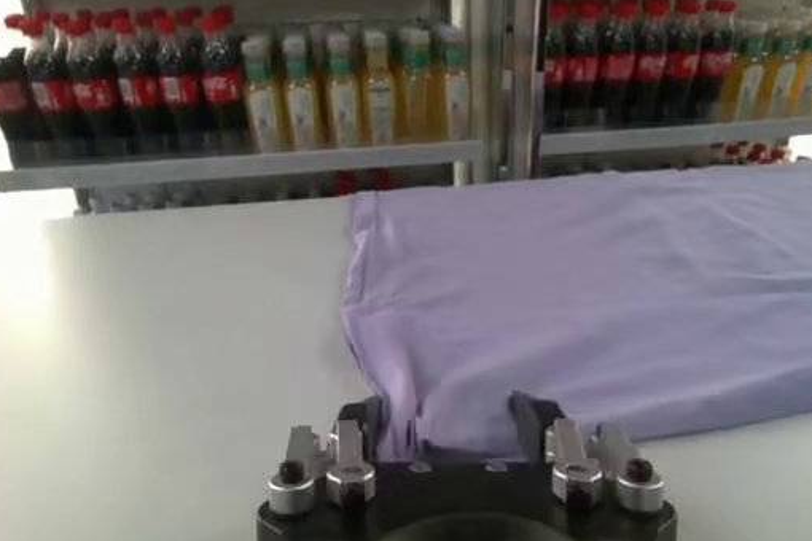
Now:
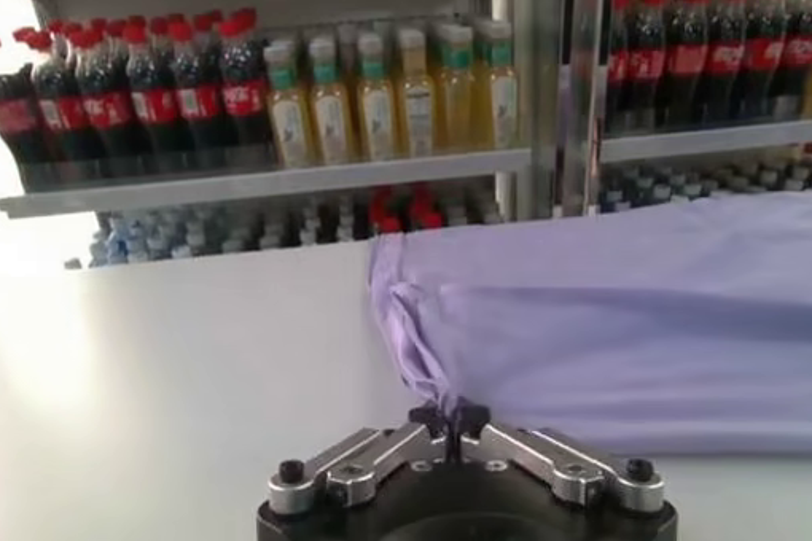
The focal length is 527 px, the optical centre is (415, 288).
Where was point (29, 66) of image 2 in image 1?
[21, 50]
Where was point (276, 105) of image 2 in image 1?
[251, 95]
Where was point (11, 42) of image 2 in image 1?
[4, 28]
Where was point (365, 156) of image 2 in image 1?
[331, 143]
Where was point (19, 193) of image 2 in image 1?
[8, 168]
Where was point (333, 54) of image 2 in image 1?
[304, 51]
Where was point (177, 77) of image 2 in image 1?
[161, 65]
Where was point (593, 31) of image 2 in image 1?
[532, 37]
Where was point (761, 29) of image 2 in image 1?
[680, 43]
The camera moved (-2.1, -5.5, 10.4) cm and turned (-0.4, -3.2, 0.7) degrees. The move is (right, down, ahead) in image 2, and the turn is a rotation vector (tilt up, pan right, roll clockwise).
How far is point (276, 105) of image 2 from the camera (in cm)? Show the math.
In image 1: (251, 95)
Lens distortion: small
Corrected for the turn = (251, 95) rotated by (0.4, 3.2, -0.7) degrees = (280, 96)
Disparity in y = 96 - 105 = -9 px, too small to triangulate
Depth ≈ 85.5 cm
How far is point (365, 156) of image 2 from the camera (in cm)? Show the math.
In image 1: (331, 143)
Lens distortion: small
Corrected for the turn = (331, 143) rotated by (0.4, 3.2, -0.7) degrees = (359, 141)
Disparity in y = 141 - 156 = -15 px
Pixels from centre = 141 - 288 = -147 px
Depth = (focal length * move down - pixels from centre * move ahead) / disparity = (527 * (-5.5) - (-147) * 10.4) / (-15) = (-2898.5 - (-1528.8)) / (-15) = -1369.7 / (-15) = 91.3 cm
